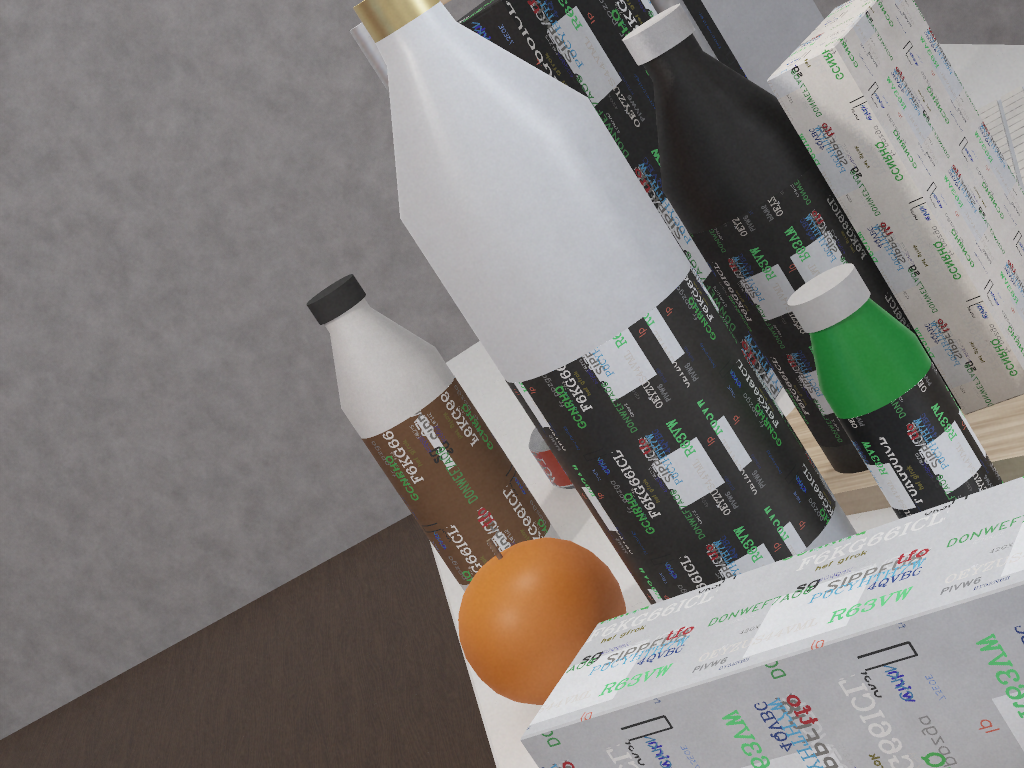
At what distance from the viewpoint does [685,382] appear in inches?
30.35

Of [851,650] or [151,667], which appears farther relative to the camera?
[151,667]

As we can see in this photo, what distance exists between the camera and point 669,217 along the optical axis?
1.106m

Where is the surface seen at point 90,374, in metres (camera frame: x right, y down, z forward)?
(-0.974, -0.022, 4.622)

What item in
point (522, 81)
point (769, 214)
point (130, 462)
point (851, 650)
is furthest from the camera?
point (130, 462)

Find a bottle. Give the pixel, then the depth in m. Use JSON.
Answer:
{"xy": [426, 434], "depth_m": 1.065}

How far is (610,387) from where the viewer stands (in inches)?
30.21

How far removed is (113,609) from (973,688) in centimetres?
436.2

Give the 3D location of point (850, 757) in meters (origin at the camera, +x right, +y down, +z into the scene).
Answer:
(0.110, 0.122, 0.652)

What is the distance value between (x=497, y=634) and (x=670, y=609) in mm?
155

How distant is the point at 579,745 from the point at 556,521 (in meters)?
0.462

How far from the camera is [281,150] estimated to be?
14.378 ft

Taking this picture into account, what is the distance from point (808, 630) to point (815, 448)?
334mm

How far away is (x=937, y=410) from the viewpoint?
0.785m

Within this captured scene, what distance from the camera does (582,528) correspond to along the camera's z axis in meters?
1.120

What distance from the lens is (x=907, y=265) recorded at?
87.7cm

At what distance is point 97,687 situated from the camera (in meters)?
4.884

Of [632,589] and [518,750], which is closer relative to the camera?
[518,750]
